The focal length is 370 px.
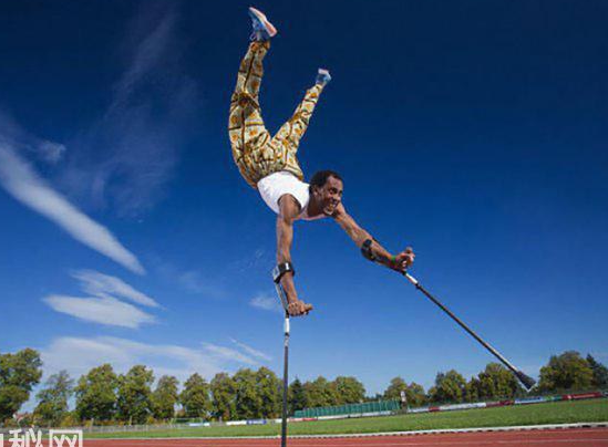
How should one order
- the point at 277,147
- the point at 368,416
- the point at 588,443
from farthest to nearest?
1. the point at 368,416
2. the point at 588,443
3. the point at 277,147

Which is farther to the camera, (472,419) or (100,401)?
(100,401)

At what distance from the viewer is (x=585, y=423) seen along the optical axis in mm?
9913

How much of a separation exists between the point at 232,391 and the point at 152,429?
2595 cm

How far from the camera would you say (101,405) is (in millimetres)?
58859

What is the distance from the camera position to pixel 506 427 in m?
11.1

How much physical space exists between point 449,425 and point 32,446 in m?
17.7

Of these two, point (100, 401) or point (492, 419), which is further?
point (100, 401)

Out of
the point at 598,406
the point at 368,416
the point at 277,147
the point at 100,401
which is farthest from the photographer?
the point at 100,401

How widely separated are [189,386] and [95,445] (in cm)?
6065

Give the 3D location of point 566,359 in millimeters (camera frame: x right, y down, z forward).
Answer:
(54887, 28209, 76700)

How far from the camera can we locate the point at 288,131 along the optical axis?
5.05m

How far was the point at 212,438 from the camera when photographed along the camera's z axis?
20190 mm

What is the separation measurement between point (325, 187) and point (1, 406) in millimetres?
68254

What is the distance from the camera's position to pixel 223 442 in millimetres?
16235

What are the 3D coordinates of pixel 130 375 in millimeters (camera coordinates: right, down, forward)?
(-28910, 25224, 62034)

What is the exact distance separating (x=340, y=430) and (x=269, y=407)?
6347cm

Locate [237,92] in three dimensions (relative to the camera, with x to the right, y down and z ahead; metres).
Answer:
(-0.85, -1.69, 4.79)

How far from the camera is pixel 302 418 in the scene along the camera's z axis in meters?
59.7

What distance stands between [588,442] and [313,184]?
683 centimetres

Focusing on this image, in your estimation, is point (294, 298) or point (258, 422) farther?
point (258, 422)

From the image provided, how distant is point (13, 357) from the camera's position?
182 ft

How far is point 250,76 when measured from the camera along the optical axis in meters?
4.74
